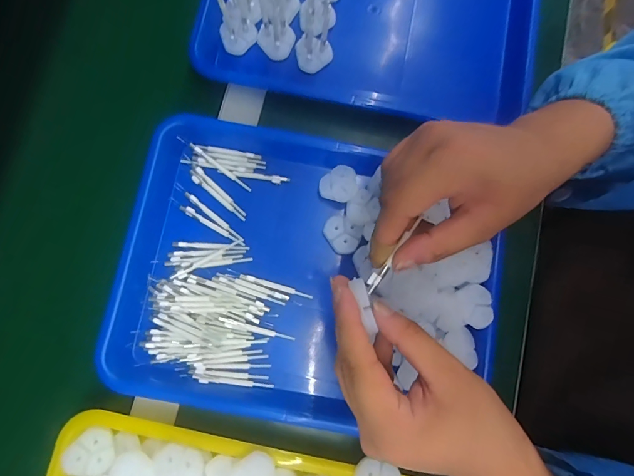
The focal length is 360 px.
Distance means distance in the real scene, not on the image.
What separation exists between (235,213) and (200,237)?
0.039m

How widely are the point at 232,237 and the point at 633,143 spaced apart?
12.76 inches

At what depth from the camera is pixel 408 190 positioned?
21.9 cm

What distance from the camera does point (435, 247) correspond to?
0.760 feet

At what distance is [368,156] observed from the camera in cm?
34.1

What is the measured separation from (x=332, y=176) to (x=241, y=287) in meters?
0.135

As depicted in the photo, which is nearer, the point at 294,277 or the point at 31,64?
the point at 294,277

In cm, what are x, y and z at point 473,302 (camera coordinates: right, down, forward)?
(13.6, 5.6, 31.4)

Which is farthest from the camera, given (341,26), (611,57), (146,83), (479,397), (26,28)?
(146,83)

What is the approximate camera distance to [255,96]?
36.5 cm

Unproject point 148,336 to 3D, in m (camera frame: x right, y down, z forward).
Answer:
(-0.149, 0.087, 0.321)

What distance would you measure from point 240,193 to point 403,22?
0.254 m

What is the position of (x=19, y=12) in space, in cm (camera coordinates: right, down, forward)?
(-50.8, -38.5, 62.1)

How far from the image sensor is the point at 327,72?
0.375 metres

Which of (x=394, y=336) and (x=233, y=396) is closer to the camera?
(x=394, y=336)

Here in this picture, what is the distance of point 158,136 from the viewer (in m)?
0.332

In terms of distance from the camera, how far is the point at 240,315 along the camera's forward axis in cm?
32.8

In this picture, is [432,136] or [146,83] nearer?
[432,136]

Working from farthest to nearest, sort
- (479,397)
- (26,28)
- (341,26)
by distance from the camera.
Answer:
(26,28), (341,26), (479,397)

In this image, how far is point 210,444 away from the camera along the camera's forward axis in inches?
11.66

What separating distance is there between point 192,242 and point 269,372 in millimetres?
139

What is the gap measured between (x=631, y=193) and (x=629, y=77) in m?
0.082

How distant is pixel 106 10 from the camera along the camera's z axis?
74.5 centimetres
